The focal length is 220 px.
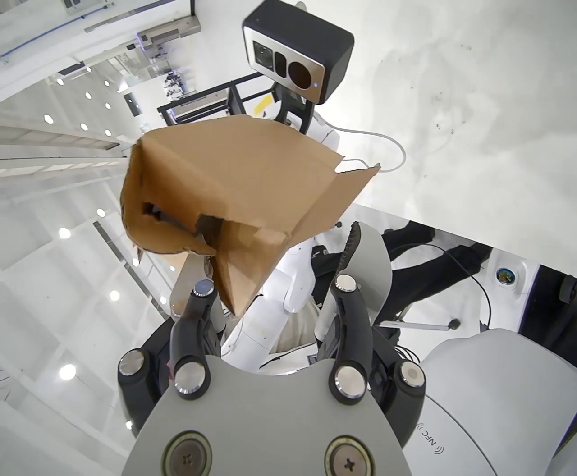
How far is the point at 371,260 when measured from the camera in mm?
100

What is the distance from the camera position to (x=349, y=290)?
0.09m

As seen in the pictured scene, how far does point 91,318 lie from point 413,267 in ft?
15.87

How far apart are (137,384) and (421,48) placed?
1.307ft

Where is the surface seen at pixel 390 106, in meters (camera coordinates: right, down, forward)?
(0.186, -0.196, 0.331)

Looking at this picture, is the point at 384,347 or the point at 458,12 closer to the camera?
the point at 384,347

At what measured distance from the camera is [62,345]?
3.11m

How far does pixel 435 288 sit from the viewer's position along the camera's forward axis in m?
0.88

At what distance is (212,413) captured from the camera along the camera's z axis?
0.172 feet

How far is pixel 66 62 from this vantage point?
2.76 meters

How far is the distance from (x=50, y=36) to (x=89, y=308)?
4.03 metres

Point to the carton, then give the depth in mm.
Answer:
(225, 189), 98 mm

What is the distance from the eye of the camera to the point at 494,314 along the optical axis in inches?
22.97

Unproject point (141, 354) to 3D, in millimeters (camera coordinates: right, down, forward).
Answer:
(-45, 43, 72)

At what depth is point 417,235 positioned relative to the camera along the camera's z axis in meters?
1.05

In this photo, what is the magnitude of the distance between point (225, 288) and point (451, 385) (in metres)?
0.36

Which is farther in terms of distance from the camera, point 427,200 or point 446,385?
point 427,200

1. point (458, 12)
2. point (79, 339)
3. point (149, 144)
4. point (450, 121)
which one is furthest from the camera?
point (79, 339)
